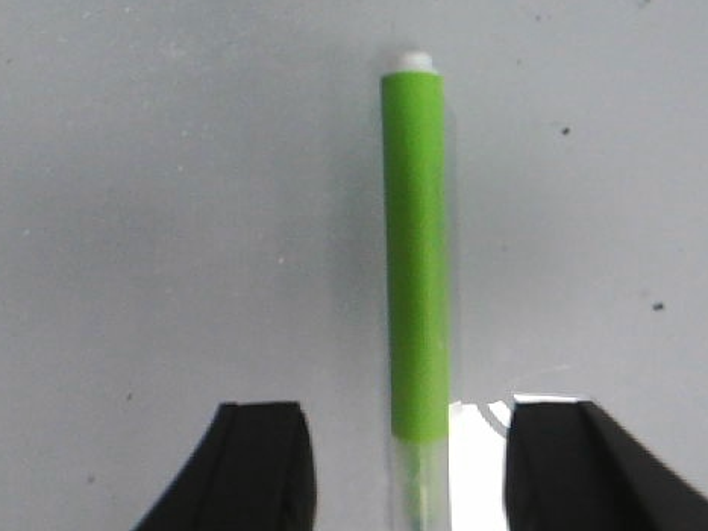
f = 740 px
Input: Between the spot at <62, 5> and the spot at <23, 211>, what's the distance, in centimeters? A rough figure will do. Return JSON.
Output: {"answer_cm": 6}
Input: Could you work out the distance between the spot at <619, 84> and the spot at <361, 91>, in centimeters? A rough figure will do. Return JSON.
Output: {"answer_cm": 7}
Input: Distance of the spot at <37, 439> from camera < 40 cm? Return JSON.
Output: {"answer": true}
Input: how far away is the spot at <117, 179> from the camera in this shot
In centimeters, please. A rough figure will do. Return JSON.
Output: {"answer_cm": 21}
